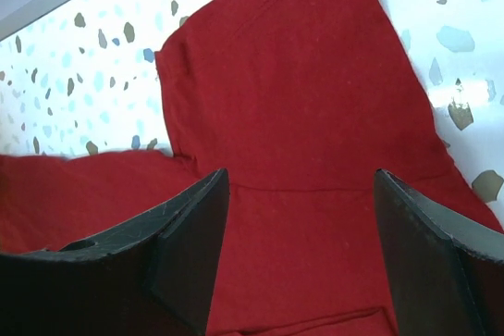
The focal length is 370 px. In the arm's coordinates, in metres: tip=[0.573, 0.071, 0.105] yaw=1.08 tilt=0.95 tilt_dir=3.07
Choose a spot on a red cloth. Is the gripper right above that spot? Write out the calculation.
Red cloth: at (292, 90)
Where the gripper would land: (369, 159)
Gap right in the picture ≈ -0.053 m
Gap up in the picture ≈ 0.043 m
Picture right, in the arm's axes = (cos(yaw), sin(yaw)) = (cos(1.08), sin(1.08)) = (0.471, 0.882)
Picture up, in the arm's axes = (-sin(yaw), cos(yaw)) = (-0.882, 0.471)
Move = gap right × picture right + gap up × picture up = -0.053 × (0.471, 0.882) + 0.043 × (-0.882, 0.471) = (-0.063, -0.026) m
New position = tip + move = (0.573, 0.071) + (-0.063, -0.026) = (0.510, 0.045) m
Length of the move = √((-0.063)² + (-0.026)²) = 0.068 m
Lined up (within 0.02 m)? 0.068 ≥ 0.02, so no
